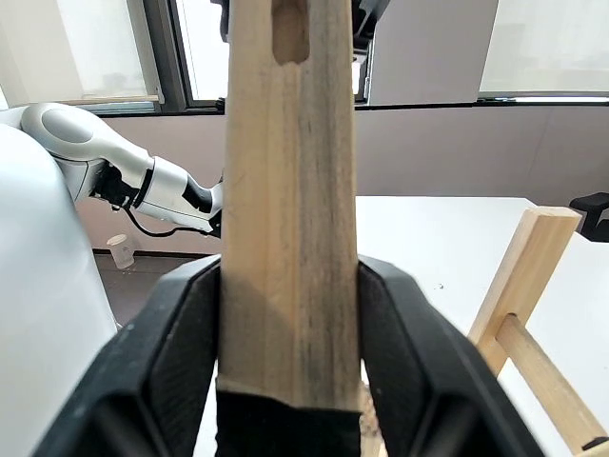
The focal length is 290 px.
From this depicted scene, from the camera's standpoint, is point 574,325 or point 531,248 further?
point 574,325

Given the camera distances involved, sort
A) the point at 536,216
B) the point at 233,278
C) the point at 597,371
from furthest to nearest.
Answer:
1. the point at 597,371
2. the point at 536,216
3. the point at 233,278

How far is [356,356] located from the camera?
0.08 metres

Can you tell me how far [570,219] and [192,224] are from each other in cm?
42.0

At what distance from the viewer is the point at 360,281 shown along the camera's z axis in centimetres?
8.7

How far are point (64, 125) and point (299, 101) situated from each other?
356 mm

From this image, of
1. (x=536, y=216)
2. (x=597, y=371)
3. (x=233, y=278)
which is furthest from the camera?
(x=597, y=371)

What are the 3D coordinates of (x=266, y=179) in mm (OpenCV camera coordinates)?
(-9, -21, 92)

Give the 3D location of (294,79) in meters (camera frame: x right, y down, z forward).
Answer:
(0.000, -0.055, 0.097)

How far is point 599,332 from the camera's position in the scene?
1.367 feet

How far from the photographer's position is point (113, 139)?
0.36m

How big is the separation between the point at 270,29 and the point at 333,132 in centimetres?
4.3

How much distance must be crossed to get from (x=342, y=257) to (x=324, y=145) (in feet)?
0.12

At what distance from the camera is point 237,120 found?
0.321 ft

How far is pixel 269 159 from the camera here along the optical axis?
93mm

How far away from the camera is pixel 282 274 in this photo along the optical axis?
86mm

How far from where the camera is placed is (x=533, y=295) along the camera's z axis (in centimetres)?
22.1

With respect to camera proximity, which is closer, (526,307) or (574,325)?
(526,307)

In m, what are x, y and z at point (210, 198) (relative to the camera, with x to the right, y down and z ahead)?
(-0.129, -0.072, 0.442)

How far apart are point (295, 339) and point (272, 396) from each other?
0.02 meters

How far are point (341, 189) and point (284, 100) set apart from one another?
0.04 metres

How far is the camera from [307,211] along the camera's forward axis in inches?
3.51

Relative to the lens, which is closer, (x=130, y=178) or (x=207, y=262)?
(x=207, y=262)
